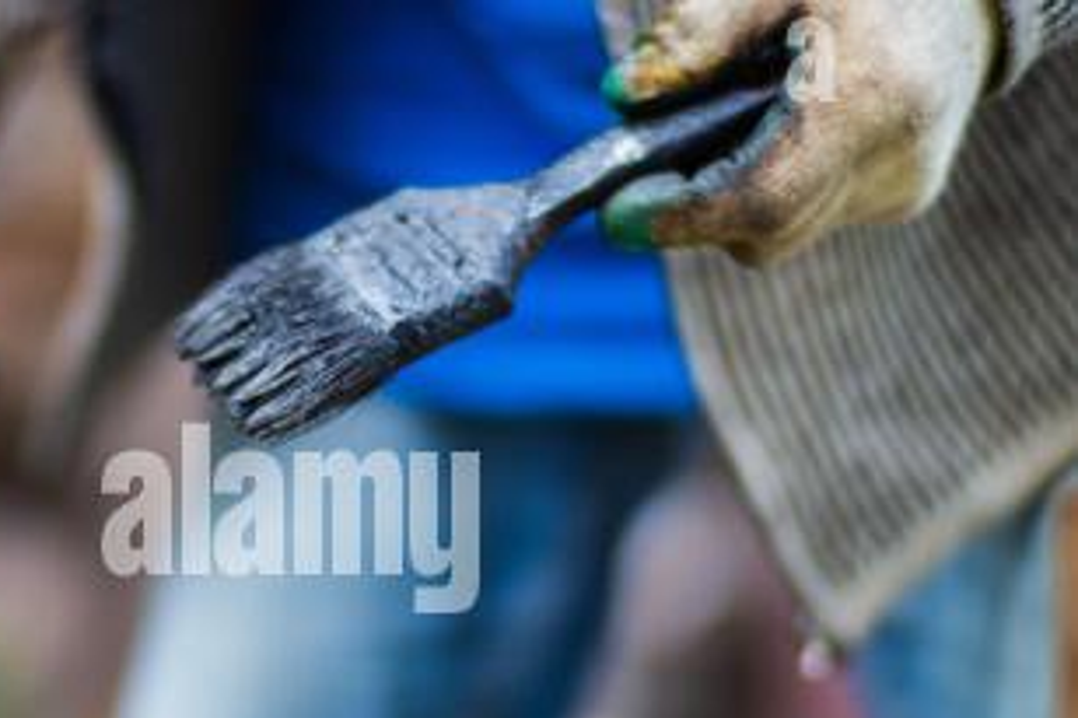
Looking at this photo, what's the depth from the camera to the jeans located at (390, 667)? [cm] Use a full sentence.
The distance from the camera to the jeans located at (390, 667) is 139.5 centimetres.

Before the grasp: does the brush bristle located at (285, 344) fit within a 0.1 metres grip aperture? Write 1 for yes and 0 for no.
1

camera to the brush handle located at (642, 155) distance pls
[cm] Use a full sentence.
In camera coordinates, the brush handle located at (642, 155) has a depth of 105.5 centimetres.

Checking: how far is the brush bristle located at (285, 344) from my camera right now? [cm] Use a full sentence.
The estimated depth of the brush bristle located at (285, 344) from the camera is 104.4 centimetres.

